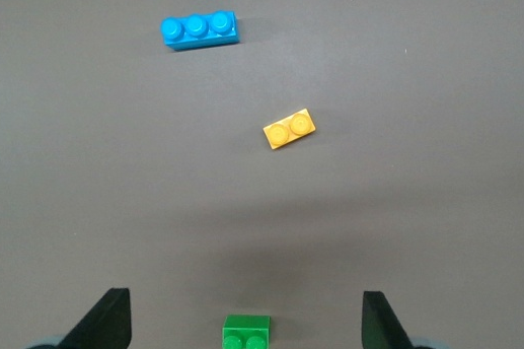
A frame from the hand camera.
Which of the blue brick @ x=213, y=28 or the green brick @ x=244, y=330 leaves more empty space between itself and the bottom of the image?
[1] the blue brick [2] the green brick
-> 1
If a strip of tape covers one side edge of the picture far enough to hide the blue brick @ x=213, y=28 but not the small yellow-orange plastic block @ x=296, y=125, which edge is it on: left or right?
[1] left [2] right
-> 1
If someone at the camera is told to take the rightmost of the two, which do they pick, the blue brick @ x=213, y=28 or the small yellow-orange plastic block @ x=296, y=125?
[1] the blue brick [2] the small yellow-orange plastic block
-> 2
